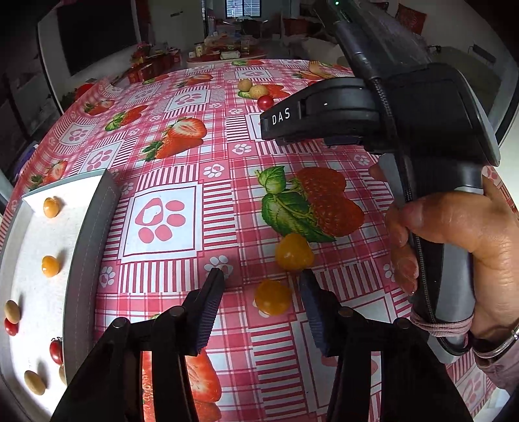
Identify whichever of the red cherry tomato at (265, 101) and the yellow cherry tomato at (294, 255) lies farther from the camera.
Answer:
red cherry tomato
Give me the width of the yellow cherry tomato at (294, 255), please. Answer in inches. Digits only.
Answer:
0.9
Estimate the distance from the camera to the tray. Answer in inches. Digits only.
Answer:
4.7
